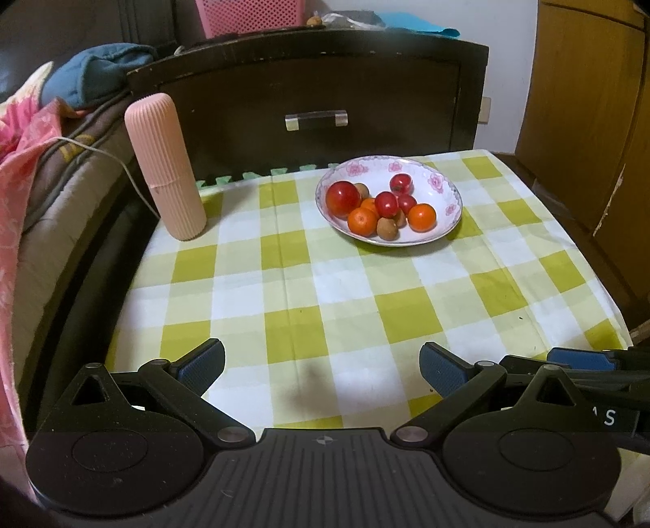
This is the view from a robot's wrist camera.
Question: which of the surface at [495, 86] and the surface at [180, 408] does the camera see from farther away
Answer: the surface at [495, 86]

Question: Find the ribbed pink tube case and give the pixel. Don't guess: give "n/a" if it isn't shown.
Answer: [164, 162]

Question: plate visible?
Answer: yes

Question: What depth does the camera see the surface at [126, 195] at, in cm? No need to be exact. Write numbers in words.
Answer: thirty-five centimetres

